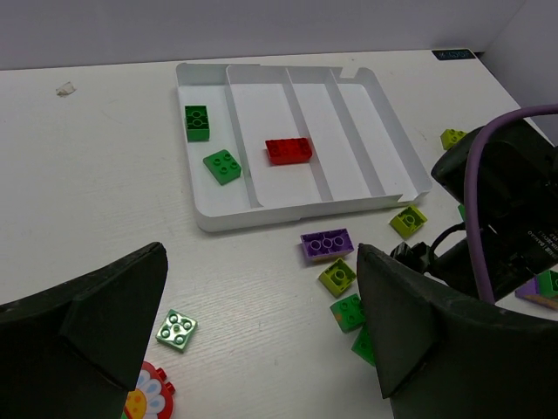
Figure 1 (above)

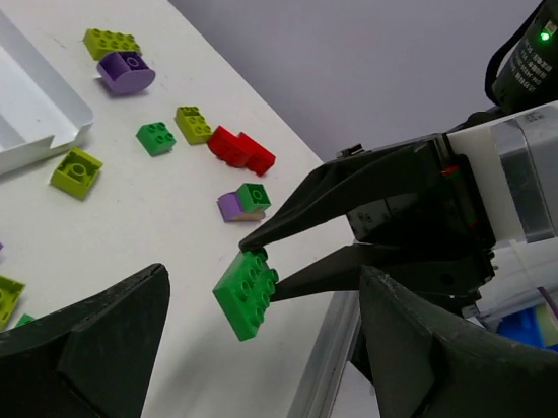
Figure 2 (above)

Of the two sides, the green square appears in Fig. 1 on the left.
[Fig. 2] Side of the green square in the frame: left.
